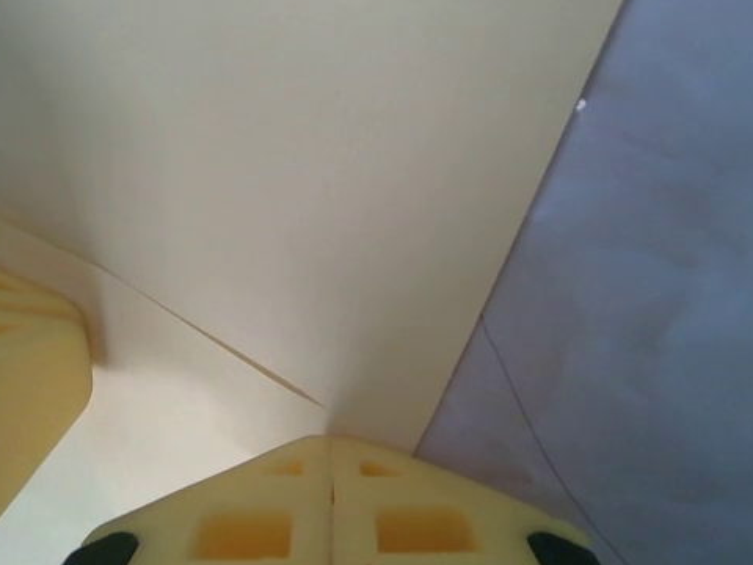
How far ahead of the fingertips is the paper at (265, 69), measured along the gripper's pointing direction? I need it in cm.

0.9

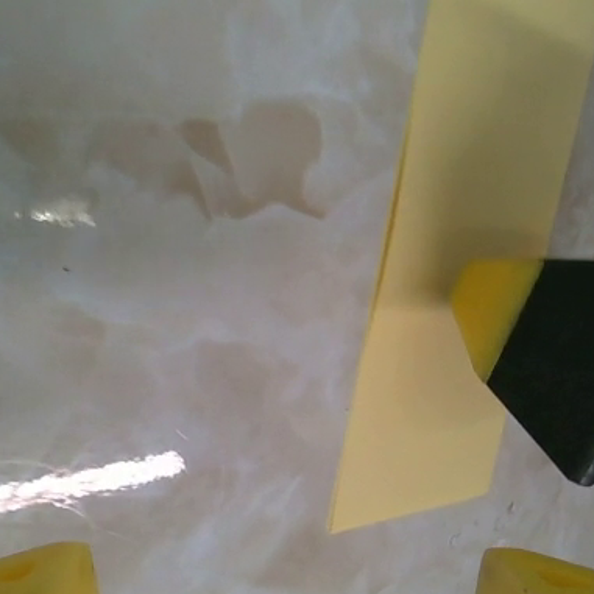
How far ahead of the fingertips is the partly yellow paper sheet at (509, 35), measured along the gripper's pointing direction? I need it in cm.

14.6

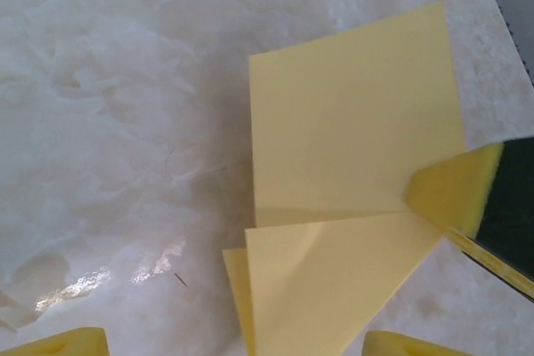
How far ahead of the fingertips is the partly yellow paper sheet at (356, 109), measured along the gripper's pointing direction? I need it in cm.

11.4

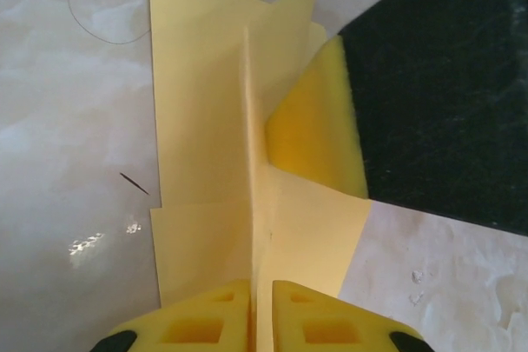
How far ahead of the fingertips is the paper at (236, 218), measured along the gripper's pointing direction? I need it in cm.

3.1

